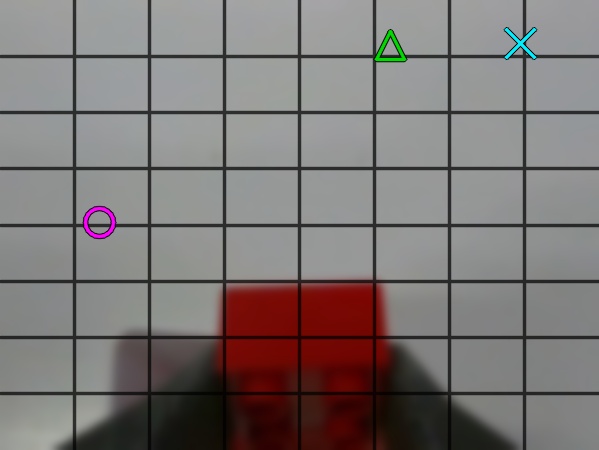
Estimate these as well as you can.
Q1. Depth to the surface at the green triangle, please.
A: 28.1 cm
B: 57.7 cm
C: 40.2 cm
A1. C

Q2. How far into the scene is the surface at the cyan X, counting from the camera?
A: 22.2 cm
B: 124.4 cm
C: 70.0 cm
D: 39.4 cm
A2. D

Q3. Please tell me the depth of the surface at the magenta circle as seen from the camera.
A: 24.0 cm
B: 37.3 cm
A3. B

